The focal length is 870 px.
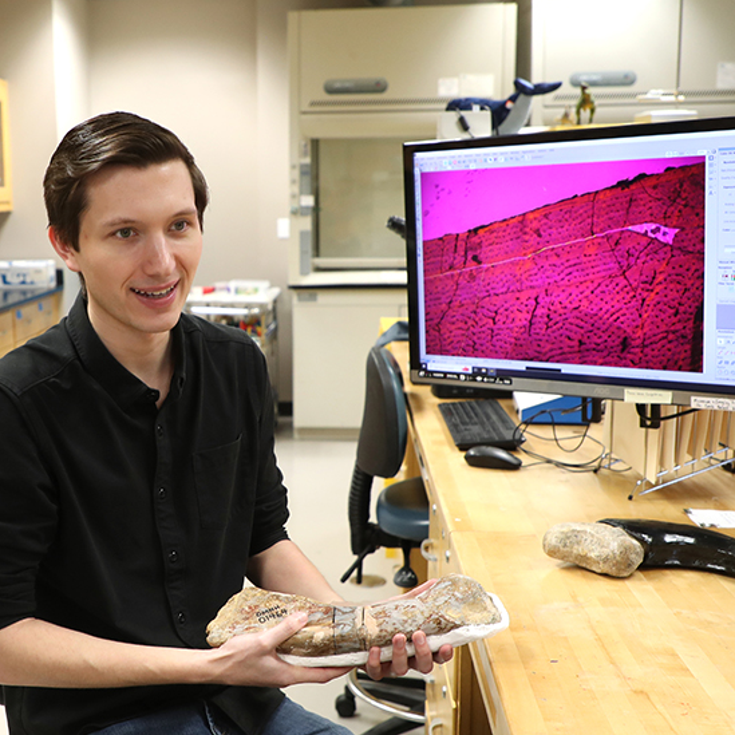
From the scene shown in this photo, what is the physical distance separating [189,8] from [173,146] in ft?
15.4

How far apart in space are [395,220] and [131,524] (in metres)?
1.57

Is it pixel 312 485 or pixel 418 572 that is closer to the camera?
pixel 418 572

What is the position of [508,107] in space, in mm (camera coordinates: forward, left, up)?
(2878, -464, 856)

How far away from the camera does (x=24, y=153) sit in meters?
4.97

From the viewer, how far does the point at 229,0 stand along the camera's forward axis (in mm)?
5311

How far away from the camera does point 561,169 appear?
1.36m

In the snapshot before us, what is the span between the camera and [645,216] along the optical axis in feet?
4.22

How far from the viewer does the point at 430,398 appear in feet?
7.29

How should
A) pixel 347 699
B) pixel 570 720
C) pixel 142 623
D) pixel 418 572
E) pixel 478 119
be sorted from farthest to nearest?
pixel 478 119
pixel 418 572
pixel 347 699
pixel 142 623
pixel 570 720

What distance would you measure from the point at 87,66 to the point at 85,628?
5.01 m

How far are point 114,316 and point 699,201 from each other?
818 millimetres

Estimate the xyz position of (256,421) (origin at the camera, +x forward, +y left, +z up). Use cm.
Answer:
(127, 16, -8)

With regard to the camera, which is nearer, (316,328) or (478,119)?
(478,119)

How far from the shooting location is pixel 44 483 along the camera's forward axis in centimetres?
102

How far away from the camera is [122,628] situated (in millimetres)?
1073

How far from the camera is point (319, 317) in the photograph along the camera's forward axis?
4.83 metres

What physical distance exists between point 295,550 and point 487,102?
1986 mm

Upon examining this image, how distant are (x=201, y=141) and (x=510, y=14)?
6.65 ft

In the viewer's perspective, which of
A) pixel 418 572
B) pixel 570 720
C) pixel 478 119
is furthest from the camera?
pixel 478 119

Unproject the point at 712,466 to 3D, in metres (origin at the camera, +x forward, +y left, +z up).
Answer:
(1.39, -0.55, -0.16)

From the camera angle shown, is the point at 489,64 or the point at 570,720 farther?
the point at 489,64

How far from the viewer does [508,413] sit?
2.02 m
